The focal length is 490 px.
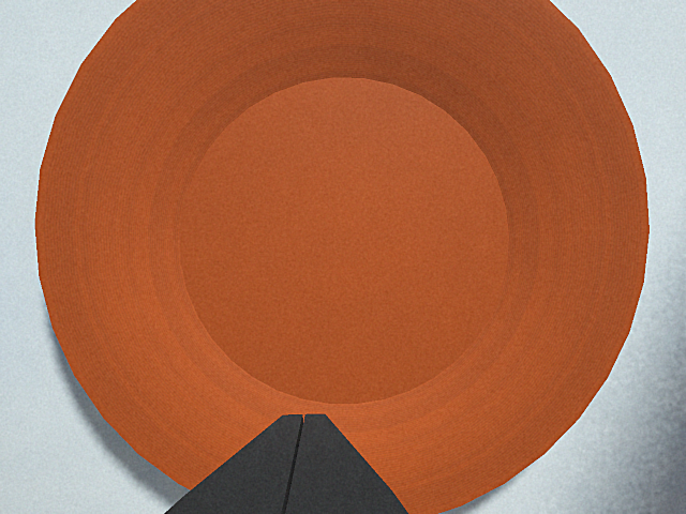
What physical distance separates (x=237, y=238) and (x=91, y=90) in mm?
77

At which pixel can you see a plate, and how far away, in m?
[344,231], 0.205 m

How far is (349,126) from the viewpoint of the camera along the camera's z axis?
0.651ft

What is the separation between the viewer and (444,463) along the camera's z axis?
21.1 cm

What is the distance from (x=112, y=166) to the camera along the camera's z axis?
190 mm

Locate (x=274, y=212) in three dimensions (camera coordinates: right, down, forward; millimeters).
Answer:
(-28, -19, 203)

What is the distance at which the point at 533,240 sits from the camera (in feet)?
0.67

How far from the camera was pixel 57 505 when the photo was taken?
0.738ft

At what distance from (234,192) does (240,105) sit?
35mm

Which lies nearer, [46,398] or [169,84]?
[169,84]

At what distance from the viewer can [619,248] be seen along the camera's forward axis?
0.20m

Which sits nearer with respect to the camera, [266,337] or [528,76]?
[528,76]

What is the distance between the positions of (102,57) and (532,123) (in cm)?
16.6

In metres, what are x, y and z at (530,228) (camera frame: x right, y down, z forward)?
(0.079, -0.012, 0.204)

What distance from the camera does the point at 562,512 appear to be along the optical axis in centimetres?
23.2

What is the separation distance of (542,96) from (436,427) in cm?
14.4

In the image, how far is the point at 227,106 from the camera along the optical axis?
0.638 feet
